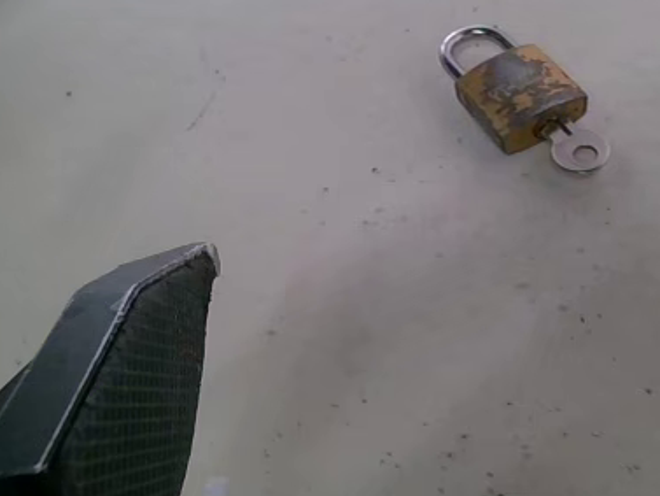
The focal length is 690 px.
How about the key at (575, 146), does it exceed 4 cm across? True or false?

false

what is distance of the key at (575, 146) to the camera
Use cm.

approx. 16.0 cm

